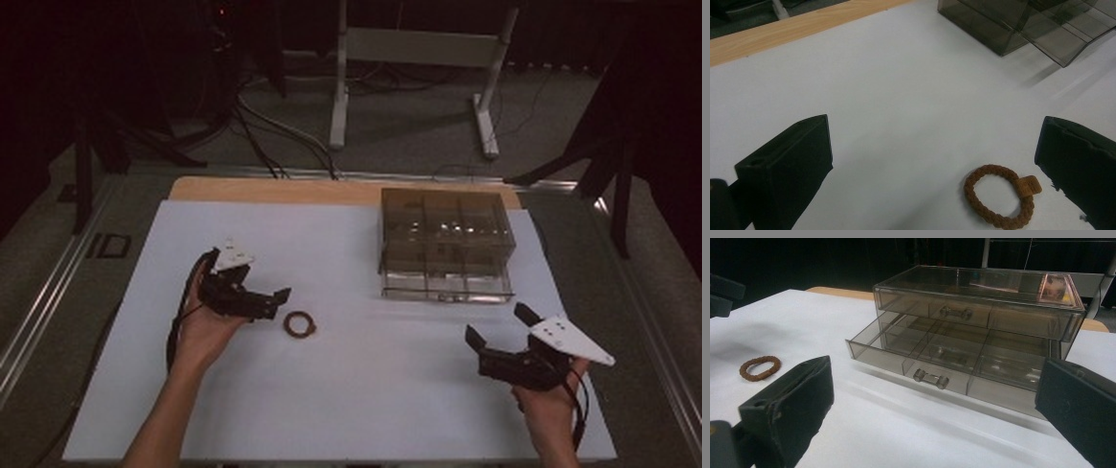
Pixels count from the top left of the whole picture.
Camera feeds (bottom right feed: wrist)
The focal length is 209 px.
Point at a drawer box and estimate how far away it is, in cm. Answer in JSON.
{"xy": [978, 299], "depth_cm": 22.3}
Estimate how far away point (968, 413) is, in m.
0.226
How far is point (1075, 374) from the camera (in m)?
0.071
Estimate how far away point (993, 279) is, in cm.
31.5
